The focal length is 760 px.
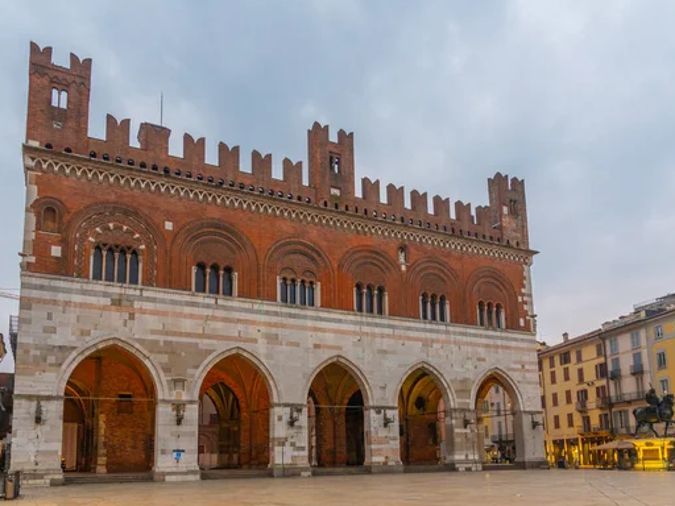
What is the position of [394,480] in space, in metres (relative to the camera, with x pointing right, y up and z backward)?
(1.80, -7.16, -24.06)

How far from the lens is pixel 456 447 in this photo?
3246 cm

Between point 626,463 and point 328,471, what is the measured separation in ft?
49.4

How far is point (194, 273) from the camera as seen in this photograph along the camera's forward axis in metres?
27.9

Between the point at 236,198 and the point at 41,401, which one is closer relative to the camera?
the point at 41,401

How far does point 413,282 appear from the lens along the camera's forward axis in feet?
111

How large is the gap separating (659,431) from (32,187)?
42.2 meters

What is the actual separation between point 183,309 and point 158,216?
351cm

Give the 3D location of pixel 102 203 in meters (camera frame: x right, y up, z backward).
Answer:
(-8.21, 1.72, -26.47)

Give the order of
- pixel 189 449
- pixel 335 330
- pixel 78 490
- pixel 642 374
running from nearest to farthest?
1. pixel 78 490
2. pixel 189 449
3. pixel 335 330
4. pixel 642 374

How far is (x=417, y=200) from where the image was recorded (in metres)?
34.9

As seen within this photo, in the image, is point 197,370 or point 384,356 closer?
point 197,370

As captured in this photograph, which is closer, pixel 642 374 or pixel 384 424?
pixel 384 424

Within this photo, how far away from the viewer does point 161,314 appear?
86.7ft

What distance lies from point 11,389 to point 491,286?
21.4 metres

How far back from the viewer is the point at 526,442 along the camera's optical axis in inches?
1377

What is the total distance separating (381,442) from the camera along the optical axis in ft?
100

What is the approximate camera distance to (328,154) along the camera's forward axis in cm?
3267

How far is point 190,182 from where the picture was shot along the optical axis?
28.4m

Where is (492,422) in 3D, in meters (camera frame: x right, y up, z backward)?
(13.93, -15.24, -68.93)

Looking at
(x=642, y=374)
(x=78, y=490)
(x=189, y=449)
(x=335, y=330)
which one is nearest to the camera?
(x=78, y=490)

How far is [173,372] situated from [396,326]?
33.4 feet

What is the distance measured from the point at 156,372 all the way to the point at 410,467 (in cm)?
1237
